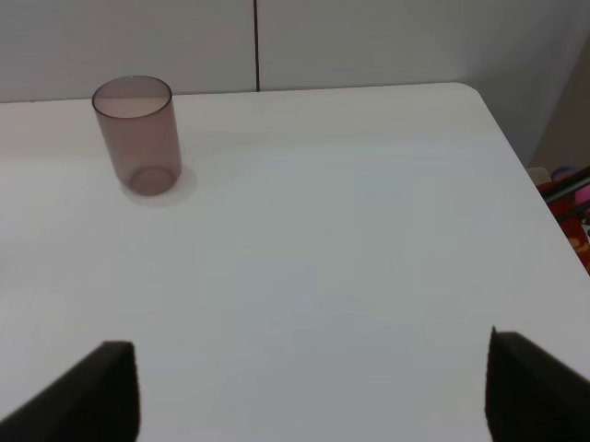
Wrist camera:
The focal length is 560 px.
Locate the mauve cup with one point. (136,133)
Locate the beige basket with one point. no beige basket visible
